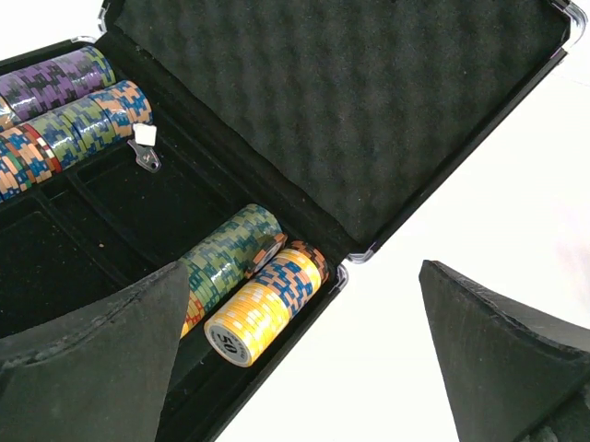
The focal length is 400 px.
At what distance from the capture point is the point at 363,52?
0.883 feet

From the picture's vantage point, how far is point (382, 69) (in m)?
0.267

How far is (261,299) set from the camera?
0.255 meters

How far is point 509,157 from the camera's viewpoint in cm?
49.4

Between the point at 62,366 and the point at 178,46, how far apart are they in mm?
305

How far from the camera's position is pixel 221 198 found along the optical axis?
1.006 feet

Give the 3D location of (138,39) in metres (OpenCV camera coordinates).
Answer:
(-0.130, -0.152, 0.334)

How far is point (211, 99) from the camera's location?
32.2 centimetres

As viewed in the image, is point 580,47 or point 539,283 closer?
point 539,283

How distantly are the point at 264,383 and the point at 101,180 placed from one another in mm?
189

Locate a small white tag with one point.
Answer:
(145, 135)

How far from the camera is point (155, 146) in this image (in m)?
0.322

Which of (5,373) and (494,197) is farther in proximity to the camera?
(494,197)

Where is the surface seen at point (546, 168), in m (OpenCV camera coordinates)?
(0.332, -0.070, 0.509)

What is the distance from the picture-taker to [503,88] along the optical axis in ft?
0.784

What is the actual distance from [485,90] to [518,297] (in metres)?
0.235

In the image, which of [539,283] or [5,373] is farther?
[539,283]

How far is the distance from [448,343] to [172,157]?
0.855ft
